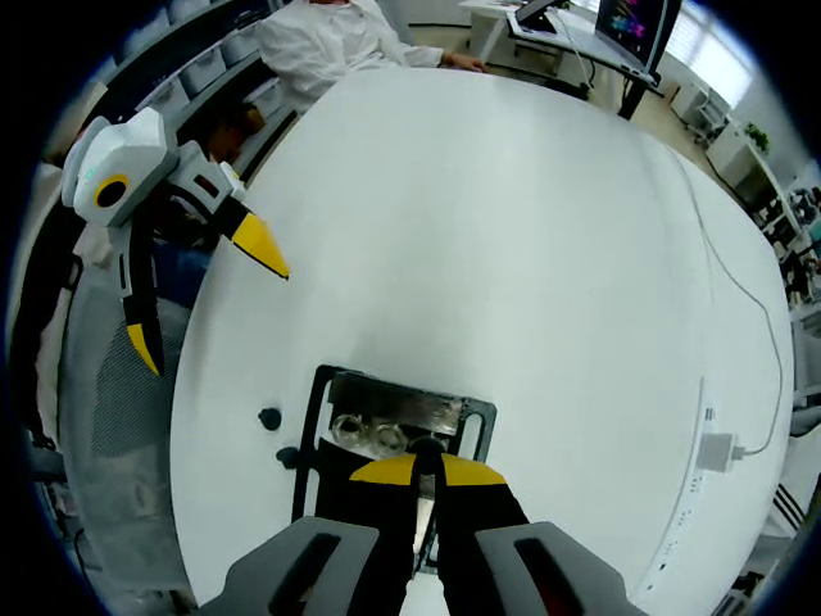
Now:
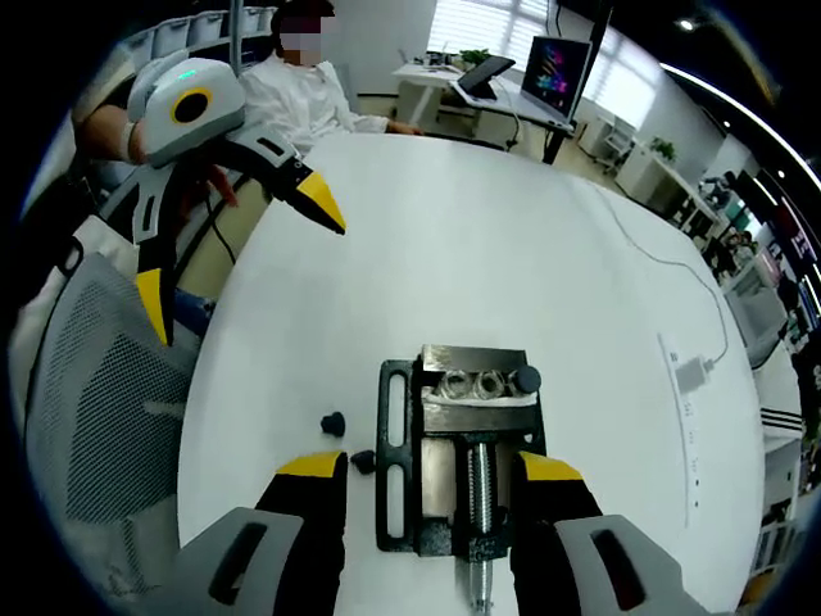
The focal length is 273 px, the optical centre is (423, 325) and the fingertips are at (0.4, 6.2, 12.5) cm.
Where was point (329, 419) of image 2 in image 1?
[265, 413]
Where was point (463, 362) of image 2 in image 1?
[369, 406]
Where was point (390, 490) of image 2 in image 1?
[309, 486]
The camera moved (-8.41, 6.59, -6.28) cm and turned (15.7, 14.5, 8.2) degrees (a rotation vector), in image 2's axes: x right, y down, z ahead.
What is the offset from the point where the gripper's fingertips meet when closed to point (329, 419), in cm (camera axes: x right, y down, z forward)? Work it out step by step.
In image 1: (265, 413)
Lens distortion: too large to triangulate
Depth ~ 18.5 cm
Right of the camera ~ -7.0 cm
Down from the camera ~ 7.0 cm
Offset = (right, down, depth) - fingertips = (-7.0, 7.0, 18.5) - (0.4, 6.2, 12.5) = (-7.4, 0.8, 6.0) cm
Would the fingertips close on that exact spot? no
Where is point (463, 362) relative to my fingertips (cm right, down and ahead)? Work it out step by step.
In image 1: (369, 406)
Lens distortion: small
Without the rotation = (369, 406) rotated by (-15.7, -14.5, -8.2) degrees = (299, 524)
Shift in x = 299 - 463 = -164 px
Pixels from centre = 299 - 423 = -124 px
Depth = (focal length * move right - pixels from centre * move ahead) / shift = (273 * (-8.41) - (-124) * (-6.28)) / (-164) = (-2295.93 - 778.72) / (-164) = -3074.65 / (-164) = 18.7 cm
Right of the camera = (x - centre x) * depth / focal length = (463 - 423) * 18.7 / 273 = 2.7 cm
Down from the camera = (y - centre y) * depth / focal length = (362 - 325) * 18.7 / 273 = 2.5 cm
Offset = (right, down, depth) - fingertips = (2.7, 2.5, 18.7) - (0.4, 6.2, 12.5) = (2.3, -3.7, 6.2) cm
Would the fingertips close on that exact spot? no
